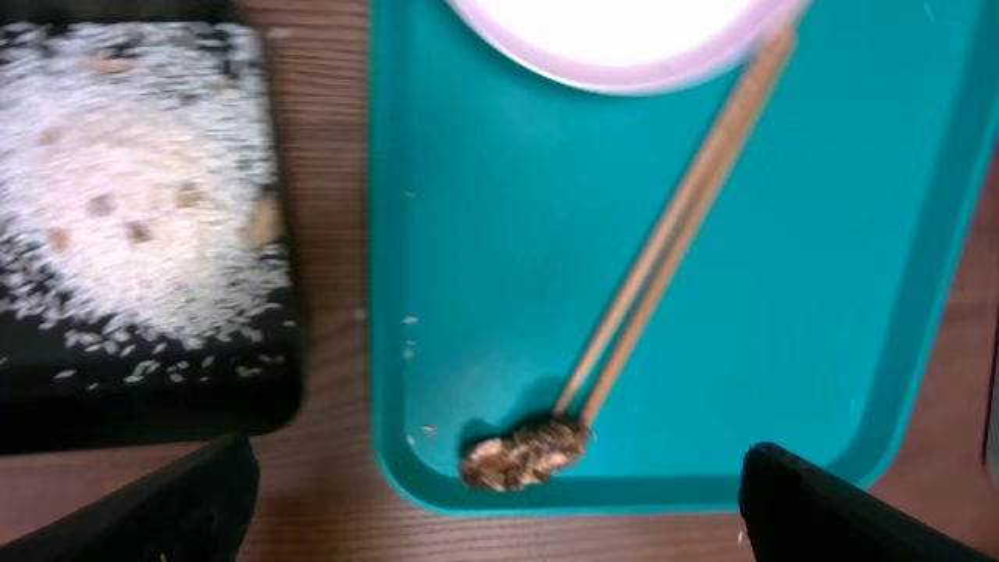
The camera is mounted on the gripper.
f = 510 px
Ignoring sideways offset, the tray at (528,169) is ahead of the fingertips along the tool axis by 17 centimeters.
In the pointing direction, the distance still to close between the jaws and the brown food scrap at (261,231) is 15 centimeters.
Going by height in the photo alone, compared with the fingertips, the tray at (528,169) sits higher.
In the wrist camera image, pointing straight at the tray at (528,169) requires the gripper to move up.
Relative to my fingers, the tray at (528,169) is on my right.
